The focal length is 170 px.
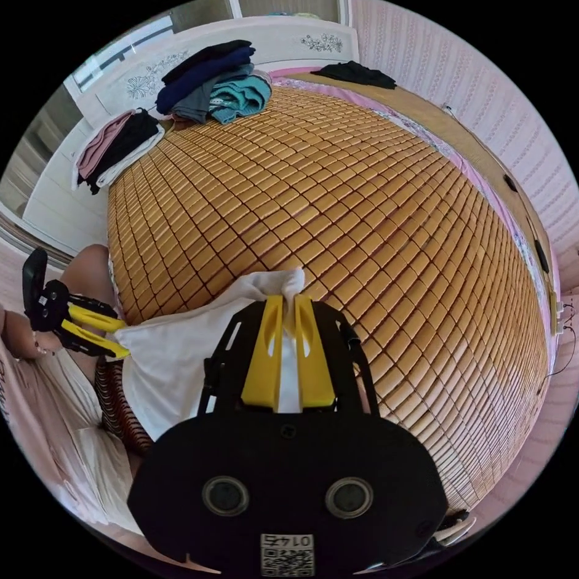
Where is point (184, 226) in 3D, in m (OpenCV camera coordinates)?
(-0.174, -0.106, 0.247)

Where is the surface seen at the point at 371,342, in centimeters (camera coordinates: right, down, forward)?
(9.9, 6.3, 18.9)

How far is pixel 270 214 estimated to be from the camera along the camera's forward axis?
24.2cm

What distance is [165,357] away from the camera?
18.5 centimetres

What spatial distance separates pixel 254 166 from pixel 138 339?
13.83 inches

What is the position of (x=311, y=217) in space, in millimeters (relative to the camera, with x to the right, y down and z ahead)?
(31, -104, 238)

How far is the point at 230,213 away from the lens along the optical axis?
0.246 m

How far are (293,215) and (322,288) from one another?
0.117 metres

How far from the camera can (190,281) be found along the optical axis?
22.0cm

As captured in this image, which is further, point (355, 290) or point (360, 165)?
point (360, 165)

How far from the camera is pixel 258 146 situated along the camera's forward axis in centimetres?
29.1

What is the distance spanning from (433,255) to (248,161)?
0.371 meters

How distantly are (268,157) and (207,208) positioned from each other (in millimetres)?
159

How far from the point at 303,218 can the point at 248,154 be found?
20.6cm

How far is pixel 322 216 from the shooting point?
23.9 cm

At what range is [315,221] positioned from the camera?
23.6 centimetres

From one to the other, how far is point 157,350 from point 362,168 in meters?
0.451

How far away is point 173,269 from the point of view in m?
0.228

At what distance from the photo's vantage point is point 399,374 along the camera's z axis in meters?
0.176
